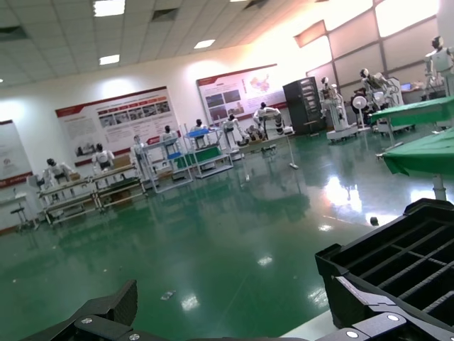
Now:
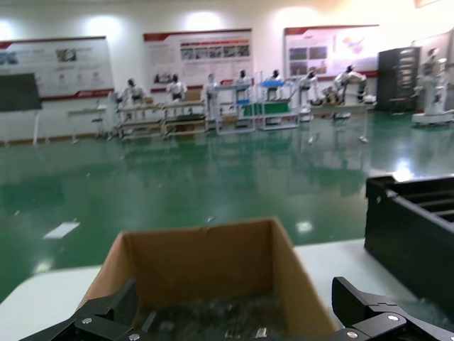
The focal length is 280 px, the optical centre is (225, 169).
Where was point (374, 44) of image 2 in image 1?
[277, 79]
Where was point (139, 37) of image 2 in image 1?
[51, 114]
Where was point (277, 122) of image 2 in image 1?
[212, 166]
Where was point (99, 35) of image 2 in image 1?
[4, 120]
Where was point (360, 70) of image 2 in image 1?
[272, 104]
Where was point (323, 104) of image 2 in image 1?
[249, 143]
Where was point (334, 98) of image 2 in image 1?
[257, 135]
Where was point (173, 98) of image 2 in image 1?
[101, 168]
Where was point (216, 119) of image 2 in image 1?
[151, 178]
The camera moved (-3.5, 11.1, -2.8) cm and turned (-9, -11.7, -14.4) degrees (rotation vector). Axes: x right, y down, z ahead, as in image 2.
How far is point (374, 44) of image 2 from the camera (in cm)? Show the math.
Same point in image 1: (277, 79)
Lens distortion: small
With the camera's turn undone = (277, 79) rotated by (9, 11.7, 14.4) degrees = (375, 45)
Parallax in x = 375 - 374 = 1 px, too small to triangulate
Depth ≈ 707.1 cm
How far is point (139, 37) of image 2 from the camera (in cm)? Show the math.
Same point in image 1: (51, 114)
Lens distortion: small
With the camera's turn undone = (51, 114) rotated by (9, 11.7, 14.4) degrees = (138, 41)
Parallax in y = 41 - 37 = 4 px, too small to triangulate
Depth ≈ 658.9 cm
